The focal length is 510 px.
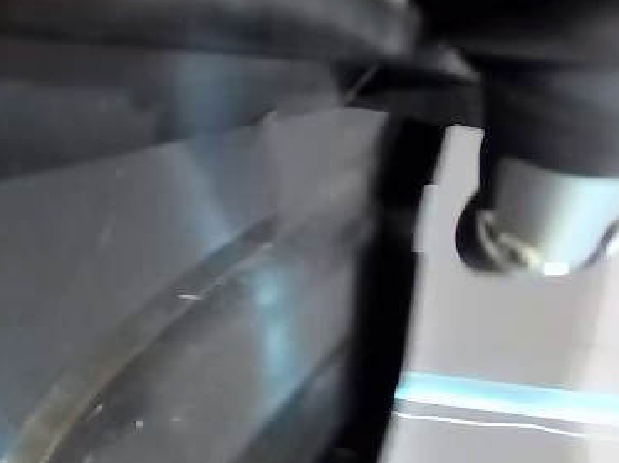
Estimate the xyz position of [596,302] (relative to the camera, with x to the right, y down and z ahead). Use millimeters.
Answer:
(304, 74, 605)

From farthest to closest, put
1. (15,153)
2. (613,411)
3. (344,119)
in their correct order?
(613,411) > (344,119) > (15,153)

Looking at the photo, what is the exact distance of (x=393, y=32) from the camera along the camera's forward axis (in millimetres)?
93

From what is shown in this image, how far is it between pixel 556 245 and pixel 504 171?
22mm

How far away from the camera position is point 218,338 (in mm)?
143

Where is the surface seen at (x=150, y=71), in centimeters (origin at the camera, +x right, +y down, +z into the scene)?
(-2.5, -2.5, 7.5)

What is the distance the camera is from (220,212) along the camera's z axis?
4.25 inches

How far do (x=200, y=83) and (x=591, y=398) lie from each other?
659mm

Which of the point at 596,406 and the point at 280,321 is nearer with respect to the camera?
the point at 280,321

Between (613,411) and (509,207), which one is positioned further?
(613,411)

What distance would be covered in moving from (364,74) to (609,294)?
1.923 feet

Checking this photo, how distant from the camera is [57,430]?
0.102 m

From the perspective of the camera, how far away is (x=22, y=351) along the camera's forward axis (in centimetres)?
8.8

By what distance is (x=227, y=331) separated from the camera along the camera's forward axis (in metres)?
0.142

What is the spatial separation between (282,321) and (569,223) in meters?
0.070

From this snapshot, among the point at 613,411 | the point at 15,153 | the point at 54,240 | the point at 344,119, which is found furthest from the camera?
the point at 613,411

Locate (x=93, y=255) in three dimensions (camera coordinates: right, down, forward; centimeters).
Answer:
(-4.3, 0.5, 9.8)

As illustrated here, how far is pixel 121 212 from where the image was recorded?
10.0cm

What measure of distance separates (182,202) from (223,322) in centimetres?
5.0

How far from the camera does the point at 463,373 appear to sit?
63.9cm

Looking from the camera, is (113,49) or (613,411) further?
(613,411)

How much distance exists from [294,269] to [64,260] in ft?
0.201

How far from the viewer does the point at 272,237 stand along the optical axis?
0.126 metres
